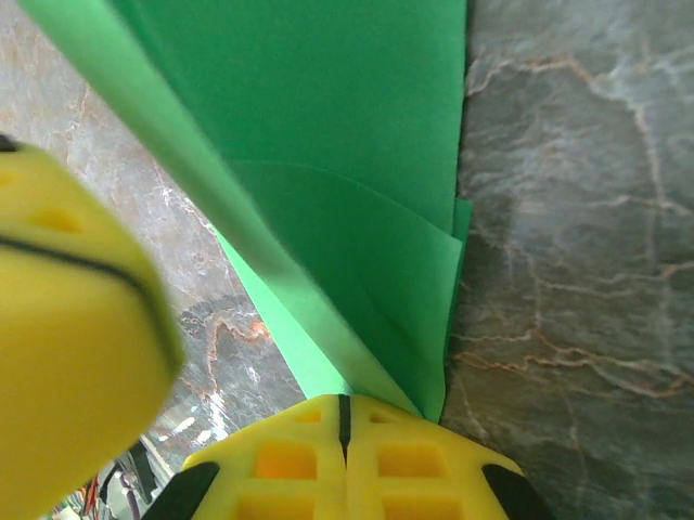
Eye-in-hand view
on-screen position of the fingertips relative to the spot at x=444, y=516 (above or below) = above
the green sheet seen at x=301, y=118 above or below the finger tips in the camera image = above
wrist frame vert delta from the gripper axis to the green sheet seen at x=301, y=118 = up 0.064 m
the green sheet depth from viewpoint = 0.062 m
